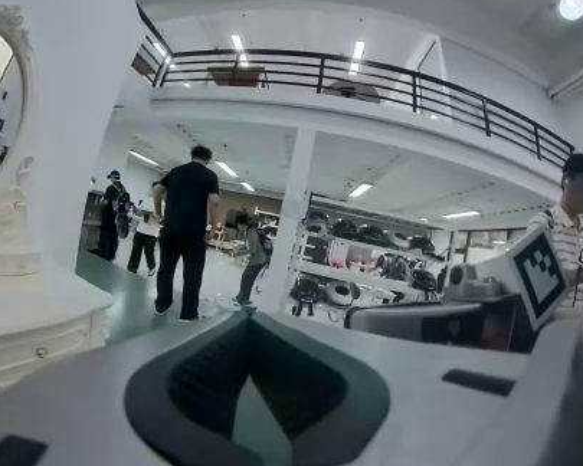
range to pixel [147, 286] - 2.43 meters
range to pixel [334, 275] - 2.80 meters
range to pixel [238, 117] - 2.48 meters
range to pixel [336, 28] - 3.34 meters
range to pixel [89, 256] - 2.56 meters
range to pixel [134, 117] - 2.59 meters
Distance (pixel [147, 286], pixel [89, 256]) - 1.35 meters
